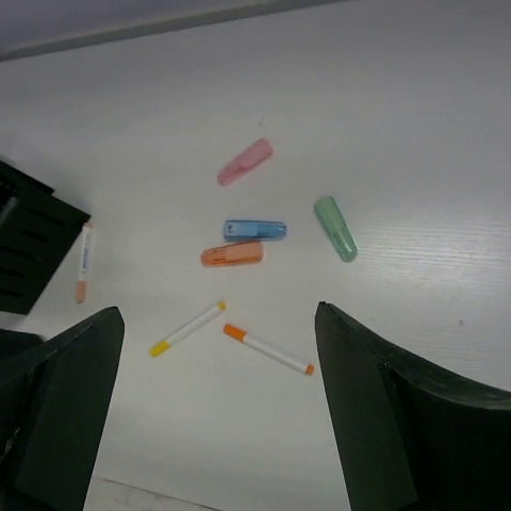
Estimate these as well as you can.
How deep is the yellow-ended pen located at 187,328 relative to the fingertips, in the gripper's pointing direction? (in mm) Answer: Something like 205 mm.
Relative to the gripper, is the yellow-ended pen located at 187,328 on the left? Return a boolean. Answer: True
